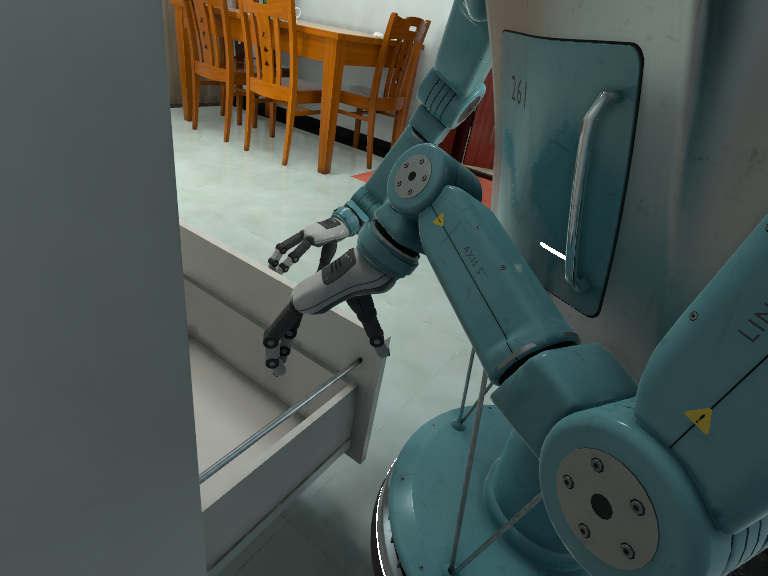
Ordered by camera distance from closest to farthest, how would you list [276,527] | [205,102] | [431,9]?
[276,527]
[431,9]
[205,102]

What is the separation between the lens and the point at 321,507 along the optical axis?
90.1 centimetres

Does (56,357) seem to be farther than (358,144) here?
No

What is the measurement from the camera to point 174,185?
264 millimetres

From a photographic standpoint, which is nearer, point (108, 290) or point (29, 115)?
point (29, 115)

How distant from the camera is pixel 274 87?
2.63 metres

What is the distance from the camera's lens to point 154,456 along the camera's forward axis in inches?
13.52

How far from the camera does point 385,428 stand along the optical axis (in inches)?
43.42

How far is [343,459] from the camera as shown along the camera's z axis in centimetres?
100.7

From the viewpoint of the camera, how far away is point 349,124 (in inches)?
141.10

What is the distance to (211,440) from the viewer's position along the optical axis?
0.78 m

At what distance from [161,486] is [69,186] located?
257mm

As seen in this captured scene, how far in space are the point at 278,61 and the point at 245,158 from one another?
1.965 ft

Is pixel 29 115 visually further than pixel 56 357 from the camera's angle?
No

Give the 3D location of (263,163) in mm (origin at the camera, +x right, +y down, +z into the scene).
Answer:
(-741, -766, 2760)

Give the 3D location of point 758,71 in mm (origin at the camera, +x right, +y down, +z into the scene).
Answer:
(173, -100, 207)

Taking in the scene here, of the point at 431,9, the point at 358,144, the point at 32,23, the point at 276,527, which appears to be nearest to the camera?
the point at 32,23

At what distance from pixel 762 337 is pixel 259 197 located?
2.29 metres

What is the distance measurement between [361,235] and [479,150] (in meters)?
3.16

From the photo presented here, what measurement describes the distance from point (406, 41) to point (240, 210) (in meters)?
1.52

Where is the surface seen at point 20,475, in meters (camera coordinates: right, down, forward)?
(-0.210, 0.109, 0.260)

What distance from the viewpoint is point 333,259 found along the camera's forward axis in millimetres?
1822

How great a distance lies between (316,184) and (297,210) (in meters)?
0.43
